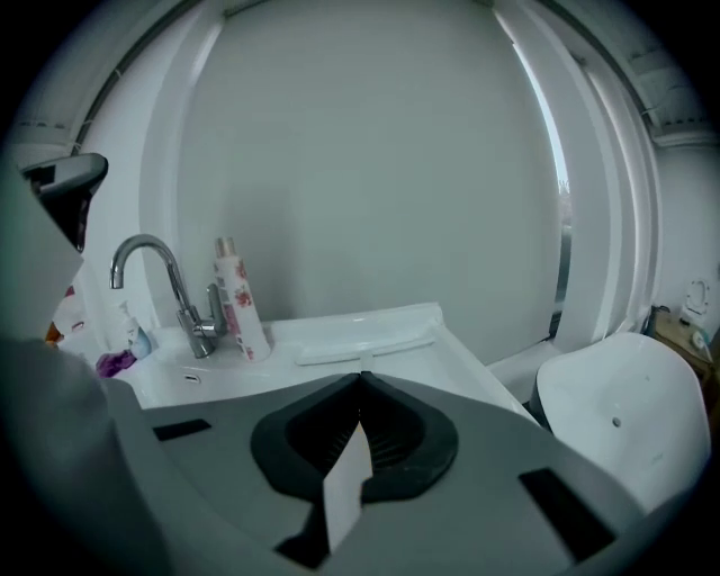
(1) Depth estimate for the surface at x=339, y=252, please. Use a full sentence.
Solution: Relative to the camera, the surface at x=339, y=252 sits at a depth of 42.8 centimeters.
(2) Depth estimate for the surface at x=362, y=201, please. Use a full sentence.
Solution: Relative to the camera, the surface at x=362, y=201 sits at a depth of 40.5 centimeters.
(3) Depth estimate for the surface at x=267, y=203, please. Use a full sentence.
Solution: Relative to the camera, the surface at x=267, y=203 sits at a depth of 39.3 centimeters.
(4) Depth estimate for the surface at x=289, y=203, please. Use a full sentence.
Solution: Relative to the camera, the surface at x=289, y=203 sits at a depth of 39.8 centimeters.
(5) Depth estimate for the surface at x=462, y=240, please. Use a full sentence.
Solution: Relative to the camera, the surface at x=462, y=240 sits at a depth of 43.1 centimeters.
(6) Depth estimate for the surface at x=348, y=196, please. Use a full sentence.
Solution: Relative to the camera, the surface at x=348, y=196 sits at a depth of 40.2 centimeters.
